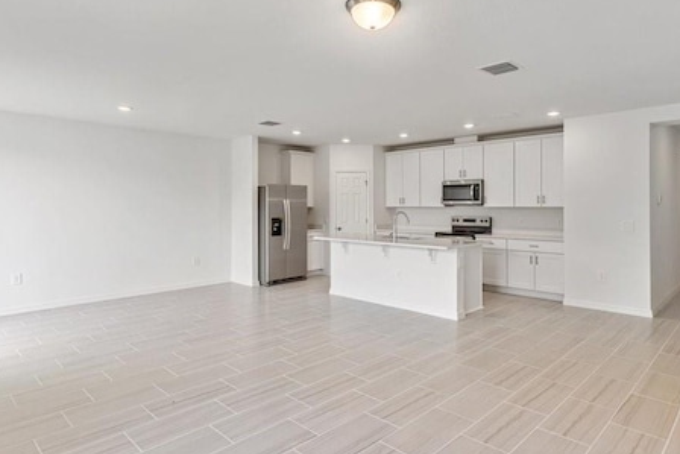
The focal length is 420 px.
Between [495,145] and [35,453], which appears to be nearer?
[35,453]

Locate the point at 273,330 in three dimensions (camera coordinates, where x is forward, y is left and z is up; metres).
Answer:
(4.64, 0.70, -1.10)

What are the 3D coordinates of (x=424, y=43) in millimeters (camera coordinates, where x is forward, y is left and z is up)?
(2918, -596, 1300)

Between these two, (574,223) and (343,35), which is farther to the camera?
(574,223)

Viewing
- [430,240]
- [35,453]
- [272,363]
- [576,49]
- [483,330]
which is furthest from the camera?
[430,240]

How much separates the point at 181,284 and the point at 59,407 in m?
4.07

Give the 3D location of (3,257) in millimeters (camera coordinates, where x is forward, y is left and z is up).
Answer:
(5314, 4131, -360)

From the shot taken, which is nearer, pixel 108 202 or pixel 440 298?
pixel 440 298

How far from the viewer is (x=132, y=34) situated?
9.13 ft

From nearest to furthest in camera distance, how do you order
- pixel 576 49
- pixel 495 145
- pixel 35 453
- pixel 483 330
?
1. pixel 35 453
2. pixel 576 49
3. pixel 483 330
4. pixel 495 145

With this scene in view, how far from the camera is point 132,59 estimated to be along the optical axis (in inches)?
129

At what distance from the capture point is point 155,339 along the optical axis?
173 inches

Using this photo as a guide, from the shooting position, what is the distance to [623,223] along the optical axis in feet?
16.8

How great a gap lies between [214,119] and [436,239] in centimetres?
334

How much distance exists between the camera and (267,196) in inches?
281

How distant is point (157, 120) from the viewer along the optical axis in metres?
5.68

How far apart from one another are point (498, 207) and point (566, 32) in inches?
171

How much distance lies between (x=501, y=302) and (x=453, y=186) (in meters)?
2.20

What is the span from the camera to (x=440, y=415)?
9.09 feet

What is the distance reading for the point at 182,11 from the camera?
244 cm

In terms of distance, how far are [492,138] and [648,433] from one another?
5134 millimetres

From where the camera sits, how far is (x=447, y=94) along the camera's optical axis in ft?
14.2

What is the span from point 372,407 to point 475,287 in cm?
294
